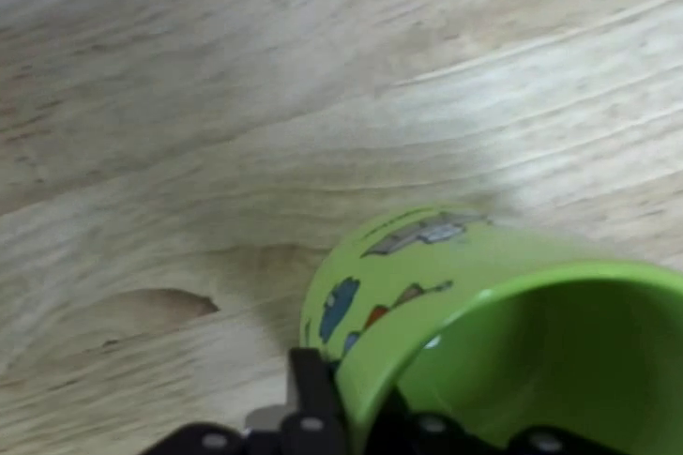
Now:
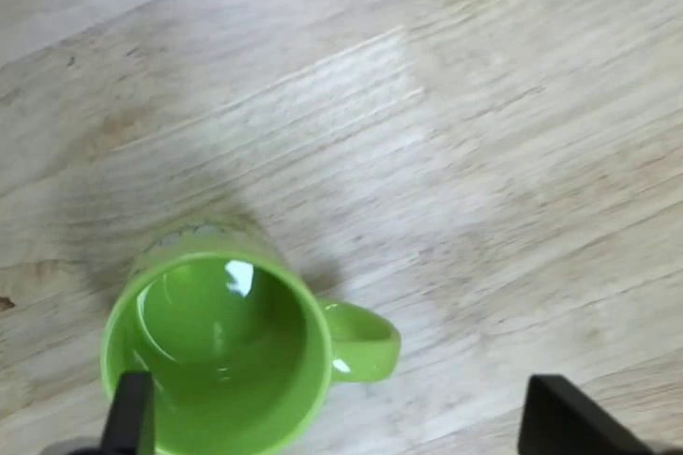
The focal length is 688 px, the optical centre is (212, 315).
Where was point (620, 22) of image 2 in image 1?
out of view
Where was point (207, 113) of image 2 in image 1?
[578, 30]
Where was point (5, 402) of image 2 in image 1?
hidden
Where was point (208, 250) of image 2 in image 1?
moved
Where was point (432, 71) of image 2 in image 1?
out of view
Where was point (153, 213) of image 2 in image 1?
[457, 186]
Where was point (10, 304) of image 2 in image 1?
[212, 307]
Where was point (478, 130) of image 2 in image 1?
out of view
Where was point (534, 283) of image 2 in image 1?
out of view
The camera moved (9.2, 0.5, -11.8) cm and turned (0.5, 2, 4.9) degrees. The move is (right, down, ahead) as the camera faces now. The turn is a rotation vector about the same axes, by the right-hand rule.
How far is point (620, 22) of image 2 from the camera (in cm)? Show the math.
In image 1: out of view, so can't triangulate
Estimated depth: about 31.5 cm
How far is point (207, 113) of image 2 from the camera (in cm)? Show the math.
In image 1: (578, 30)
Lens distortion: small
Without the rotation = (578, 30) rotated by (-0.5, -2, -4.9) degrees = (522, 13)
Shift in x = 522 - 207 = 315 px
Pixels from centre = 522 - 212 = 310 px
Depth = (focal length * move right - pixels from centre * move ahead) / shift = (688 * 9.2 - 310 * (-11.8)) / 315 = (6329.6 - (-3658)) / 315 = 9987.6 / 315 = 31.7 cm
